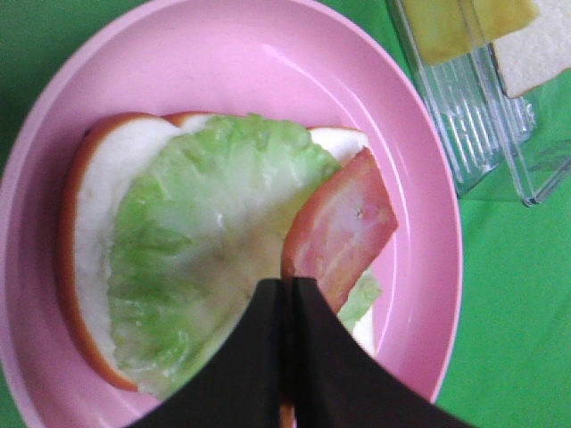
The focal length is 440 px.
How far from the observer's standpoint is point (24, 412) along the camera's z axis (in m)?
0.117

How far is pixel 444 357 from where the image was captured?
0.220m

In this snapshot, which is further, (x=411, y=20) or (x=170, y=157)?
(x=411, y=20)

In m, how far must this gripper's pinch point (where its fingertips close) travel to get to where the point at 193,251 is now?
0.042

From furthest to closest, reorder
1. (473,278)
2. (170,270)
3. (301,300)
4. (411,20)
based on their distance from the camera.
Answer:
1. (473,278)
2. (411,20)
3. (170,270)
4. (301,300)

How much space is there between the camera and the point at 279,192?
0.559 feet

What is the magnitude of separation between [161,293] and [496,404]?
262 mm

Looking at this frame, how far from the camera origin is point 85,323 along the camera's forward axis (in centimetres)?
13.4

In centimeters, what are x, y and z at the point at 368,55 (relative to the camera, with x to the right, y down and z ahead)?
(4.0, -6.6, 20.9)

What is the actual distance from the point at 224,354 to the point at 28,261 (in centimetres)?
7.8

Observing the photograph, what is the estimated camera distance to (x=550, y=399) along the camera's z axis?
0.341 meters

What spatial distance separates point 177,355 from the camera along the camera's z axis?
0.142m

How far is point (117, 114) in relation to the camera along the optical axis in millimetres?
151

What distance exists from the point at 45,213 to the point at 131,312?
0.039m

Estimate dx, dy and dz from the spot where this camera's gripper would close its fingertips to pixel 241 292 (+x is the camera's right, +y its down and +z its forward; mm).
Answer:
(-15, 3, 36)

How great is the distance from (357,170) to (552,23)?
20.8cm

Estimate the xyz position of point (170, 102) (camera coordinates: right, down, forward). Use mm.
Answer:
(-43, -35, 169)

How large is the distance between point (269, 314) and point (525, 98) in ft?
1.109

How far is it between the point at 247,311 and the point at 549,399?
347mm

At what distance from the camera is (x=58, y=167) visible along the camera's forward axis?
13.8 cm

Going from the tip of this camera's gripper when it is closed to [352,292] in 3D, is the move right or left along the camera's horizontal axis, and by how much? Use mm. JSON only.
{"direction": "right", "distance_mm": 30}

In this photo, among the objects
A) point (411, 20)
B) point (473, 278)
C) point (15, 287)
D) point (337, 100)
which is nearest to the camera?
point (15, 287)

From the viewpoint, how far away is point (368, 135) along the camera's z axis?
229mm

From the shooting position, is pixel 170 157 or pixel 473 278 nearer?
pixel 170 157

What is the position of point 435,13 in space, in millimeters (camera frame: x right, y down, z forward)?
(86, -102, 251)

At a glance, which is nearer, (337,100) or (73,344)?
(73,344)

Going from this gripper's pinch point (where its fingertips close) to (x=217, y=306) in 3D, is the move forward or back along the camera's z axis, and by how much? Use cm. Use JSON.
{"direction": "forward", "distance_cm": 3.1}
